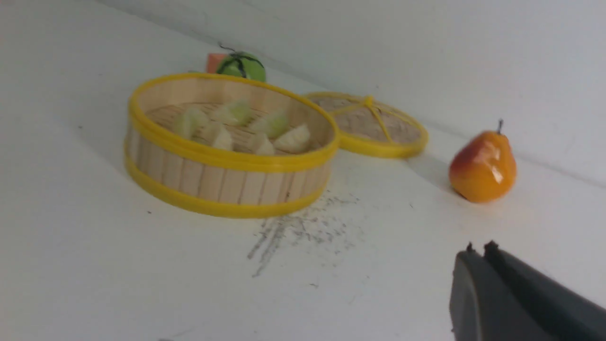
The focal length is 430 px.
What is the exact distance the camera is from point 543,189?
604mm

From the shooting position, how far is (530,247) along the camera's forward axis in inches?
17.92

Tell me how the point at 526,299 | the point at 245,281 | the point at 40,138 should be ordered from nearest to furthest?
the point at 526,299 → the point at 245,281 → the point at 40,138

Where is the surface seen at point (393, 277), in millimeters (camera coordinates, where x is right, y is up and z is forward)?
(70, -84, 368)

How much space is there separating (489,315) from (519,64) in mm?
734

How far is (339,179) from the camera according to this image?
50.8 cm

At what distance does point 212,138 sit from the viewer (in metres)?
0.43

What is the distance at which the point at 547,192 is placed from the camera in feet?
1.95

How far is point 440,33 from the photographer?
2.441 feet

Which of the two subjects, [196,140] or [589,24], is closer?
[196,140]

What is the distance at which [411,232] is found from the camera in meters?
0.44

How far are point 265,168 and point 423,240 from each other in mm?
174

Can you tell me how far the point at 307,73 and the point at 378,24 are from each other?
17.3 centimetres

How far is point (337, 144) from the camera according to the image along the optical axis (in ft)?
1.44

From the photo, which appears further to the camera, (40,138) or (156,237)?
(40,138)

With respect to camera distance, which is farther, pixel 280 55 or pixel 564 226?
pixel 280 55

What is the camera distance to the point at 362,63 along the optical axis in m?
0.82

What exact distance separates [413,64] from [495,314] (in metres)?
0.75

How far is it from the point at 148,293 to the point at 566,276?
0.38m

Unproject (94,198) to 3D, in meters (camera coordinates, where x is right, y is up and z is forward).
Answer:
(-0.194, -0.017, 0.384)

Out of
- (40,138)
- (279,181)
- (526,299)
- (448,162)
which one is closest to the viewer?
(526,299)

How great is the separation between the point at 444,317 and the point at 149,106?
0.36m

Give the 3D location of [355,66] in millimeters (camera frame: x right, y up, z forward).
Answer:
(84, 218, 829)
